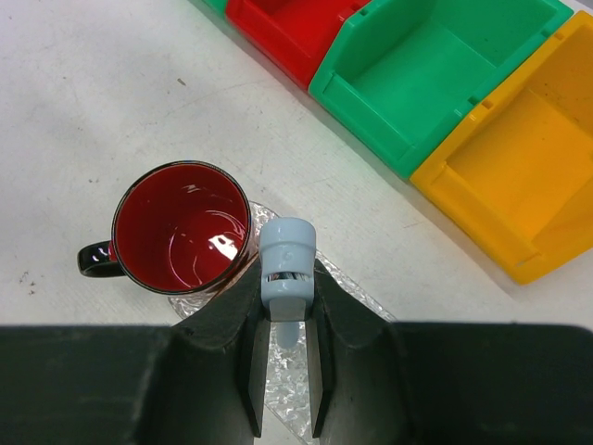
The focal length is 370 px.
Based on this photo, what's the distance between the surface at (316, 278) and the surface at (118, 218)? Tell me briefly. Roughly 167 mm in a straight line.
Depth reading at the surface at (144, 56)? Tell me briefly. Maybe 379 mm.
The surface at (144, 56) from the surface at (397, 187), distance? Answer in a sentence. I get 292 mm.
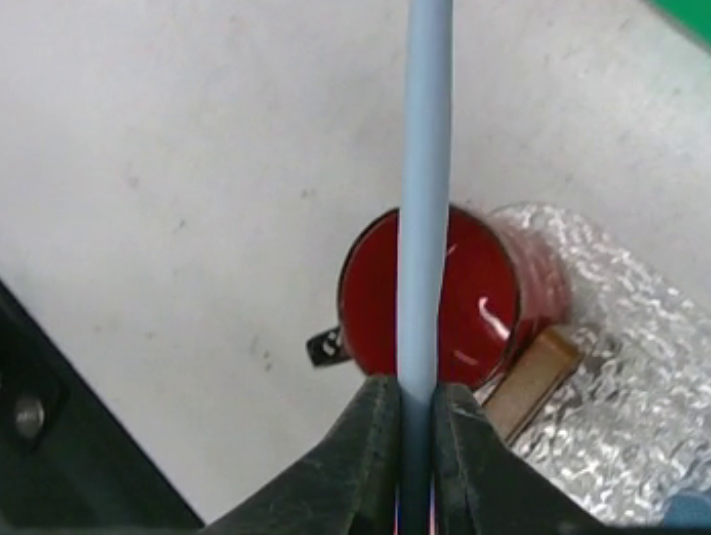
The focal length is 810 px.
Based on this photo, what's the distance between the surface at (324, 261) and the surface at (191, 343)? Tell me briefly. Roughly 116 mm in a straight line.
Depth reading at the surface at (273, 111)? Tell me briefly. Maybe 504 mm.
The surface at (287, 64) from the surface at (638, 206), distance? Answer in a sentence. I get 230 mm.
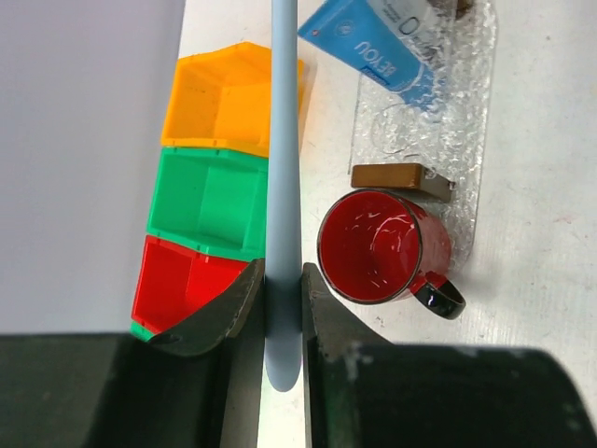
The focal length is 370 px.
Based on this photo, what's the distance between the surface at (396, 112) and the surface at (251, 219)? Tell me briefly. Roughly 193 mm in a straight line.
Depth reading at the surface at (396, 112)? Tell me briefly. Maybe 366 mm.
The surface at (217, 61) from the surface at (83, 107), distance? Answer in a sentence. I get 264 mm.
